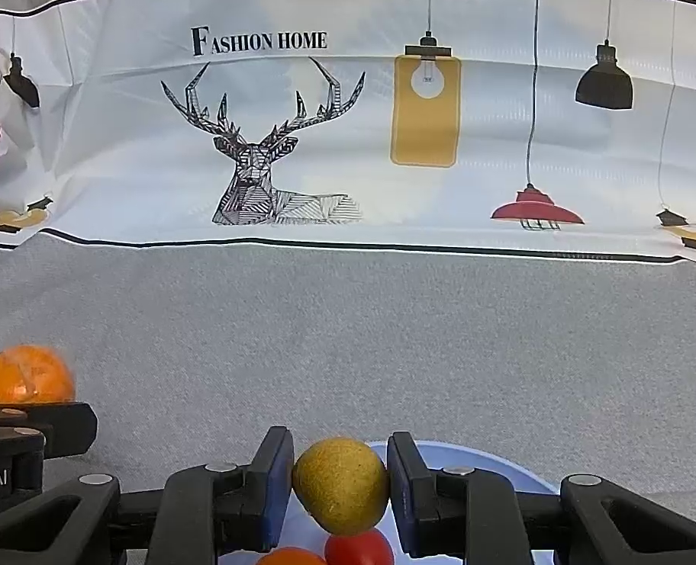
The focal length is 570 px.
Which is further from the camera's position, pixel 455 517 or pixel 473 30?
pixel 473 30

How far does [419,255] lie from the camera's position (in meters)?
0.441

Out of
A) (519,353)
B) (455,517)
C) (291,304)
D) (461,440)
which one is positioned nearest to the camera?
(455,517)

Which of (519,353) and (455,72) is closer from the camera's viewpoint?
(519,353)

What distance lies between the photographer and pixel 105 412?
0.325 meters

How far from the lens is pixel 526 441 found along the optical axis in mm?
309

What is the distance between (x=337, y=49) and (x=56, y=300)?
1.090 feet

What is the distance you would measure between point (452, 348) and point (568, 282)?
0.118m

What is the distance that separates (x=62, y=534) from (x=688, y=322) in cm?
42.7

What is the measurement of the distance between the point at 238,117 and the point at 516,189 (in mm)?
274

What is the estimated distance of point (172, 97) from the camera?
531 mm

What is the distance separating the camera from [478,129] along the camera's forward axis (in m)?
0.514

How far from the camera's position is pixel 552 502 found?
0.296 ft

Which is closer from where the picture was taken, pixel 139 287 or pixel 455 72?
pixel 139 287

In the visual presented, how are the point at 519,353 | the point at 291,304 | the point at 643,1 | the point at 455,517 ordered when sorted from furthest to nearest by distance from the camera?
1. the point at 643,1
2. the point at 291,304
3. the point at 519,353
4. the point at 455,517

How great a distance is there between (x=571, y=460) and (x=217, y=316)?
0.250m

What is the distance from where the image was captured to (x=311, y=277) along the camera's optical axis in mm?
422

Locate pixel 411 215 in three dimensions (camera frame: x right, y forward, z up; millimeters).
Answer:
(54, 482, 57)

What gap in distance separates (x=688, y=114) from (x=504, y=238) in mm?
249

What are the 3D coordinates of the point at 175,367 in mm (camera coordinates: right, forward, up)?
(-111, 356, -55)

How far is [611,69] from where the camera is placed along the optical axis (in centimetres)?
47.4

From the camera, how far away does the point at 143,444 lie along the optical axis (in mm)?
310

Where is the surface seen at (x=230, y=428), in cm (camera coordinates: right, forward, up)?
(-6.9, 32.3, -8.6)
